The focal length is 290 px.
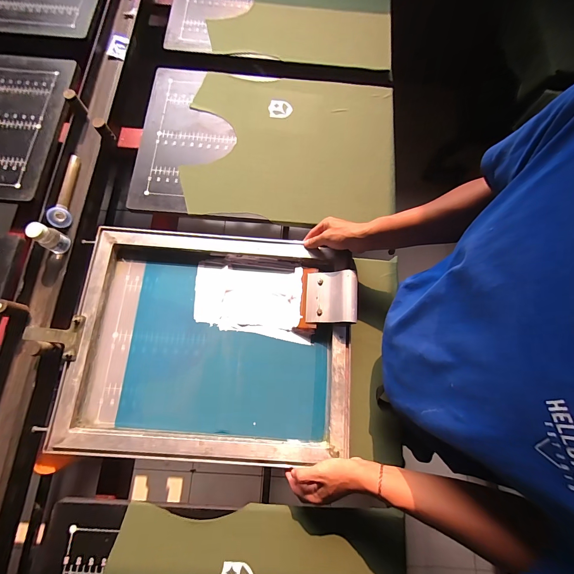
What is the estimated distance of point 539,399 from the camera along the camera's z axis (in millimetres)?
216

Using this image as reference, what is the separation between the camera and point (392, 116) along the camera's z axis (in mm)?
741

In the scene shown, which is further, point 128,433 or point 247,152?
point 247,152

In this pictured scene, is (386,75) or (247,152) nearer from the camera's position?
(247,152)

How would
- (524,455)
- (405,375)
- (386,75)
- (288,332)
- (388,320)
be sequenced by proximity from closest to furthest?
1. (524,455)
2. (405,375)
3. (388,320)
4. (288,332)
5. (386,75)

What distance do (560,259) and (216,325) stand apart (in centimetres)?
50.9

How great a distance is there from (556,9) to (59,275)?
1.78 meters

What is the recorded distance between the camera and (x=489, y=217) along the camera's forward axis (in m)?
0.31

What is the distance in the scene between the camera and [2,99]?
735mm

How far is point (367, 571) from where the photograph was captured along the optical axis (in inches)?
18.20

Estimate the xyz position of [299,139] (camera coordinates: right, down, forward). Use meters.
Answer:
(0.031, -0.367, 0.737)

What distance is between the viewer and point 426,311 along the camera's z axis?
15.40 inches

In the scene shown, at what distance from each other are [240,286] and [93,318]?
0.929 ft

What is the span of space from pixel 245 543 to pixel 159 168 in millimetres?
777

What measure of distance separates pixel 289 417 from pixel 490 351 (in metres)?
0.37

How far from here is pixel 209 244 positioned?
0.60 metres

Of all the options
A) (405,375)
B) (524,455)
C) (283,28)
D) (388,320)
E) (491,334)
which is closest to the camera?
(524,455)

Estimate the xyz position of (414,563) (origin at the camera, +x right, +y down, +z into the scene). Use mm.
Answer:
(574, 1245, 1235)

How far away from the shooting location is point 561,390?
7.89 inches

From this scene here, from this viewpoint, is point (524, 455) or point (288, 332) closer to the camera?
point (524, 455)

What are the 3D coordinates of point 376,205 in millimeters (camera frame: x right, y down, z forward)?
(213, -192, 686)

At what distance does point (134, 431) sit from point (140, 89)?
120.1 centimetres

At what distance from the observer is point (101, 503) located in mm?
493
